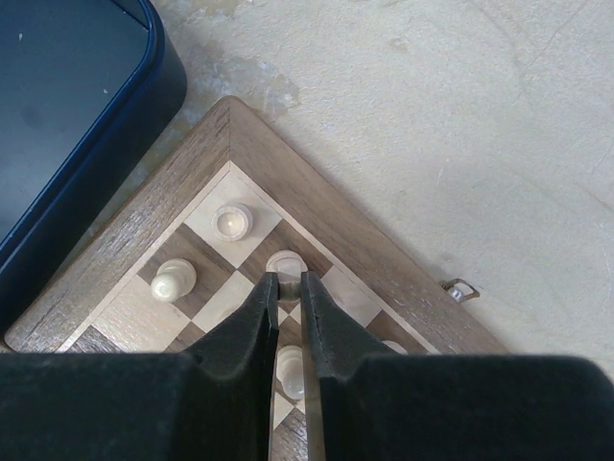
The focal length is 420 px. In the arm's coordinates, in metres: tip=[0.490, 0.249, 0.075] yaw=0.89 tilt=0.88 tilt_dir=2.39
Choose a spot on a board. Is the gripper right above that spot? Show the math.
Board: at (233, 165)
Where the gripper would land: (281, 265)
Error right in the image ≈ -0.022 m
Error up in the image ≈ 0.046 m
Image right, in the arm's axes = (cos(yaw), sin(yaw)) = (cos(0.89), sin(0.89)) = (0.629, 0.777)
Image up, in the arm's axes = (-sin(yaw), cos(yaw)) = (-0.777, 0.629)
Move = error right × image right + error up × image up = -0.022 × (0.629, 0.777) + 0.046 × (-0.777, 0.629) = (-0.050, 0.012) m
New position = tip + move = (0.490, 0.249) + (-0.050, 0.012) = (0.440, 0.261) m
Length of the move = √((-0.050)² + 0.012²) = 0.051 m
Lined up (within 0.02 m)? 0.051 ≥ 0.02, so no
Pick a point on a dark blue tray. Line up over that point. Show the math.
Dark blue tray: at (33, 86)
Where the gripper would land: (281, 265)
Error right in the image ≈ -0.114 m
Error up in the image ≈ 0.084 m
Image right, in the arm's axes = (cos(yaw), sin(yaw)) = (cos(0.89), sin(0.89)) = (0.629, 0.777)
Image up, in the arm's axes = (-sin(yaw), cos(yaw)) = (-0.777, 0.629)
Move = error right × image right + error up × image up = -0.114 × (0.629, 0.777) + 0.084 × (-0.777, 0.629) = (-0.137, -0.036) m
New position = tip + move = (0.490, 0.249) + (-0.137, -0.036) = (0.353, 0.213) m
Length of the move = √((-0.137)² + (-0.036)²) = 0.142 m
Lined up before moving (within 0.02 m)? 0.142 ≥ 0.02, so no
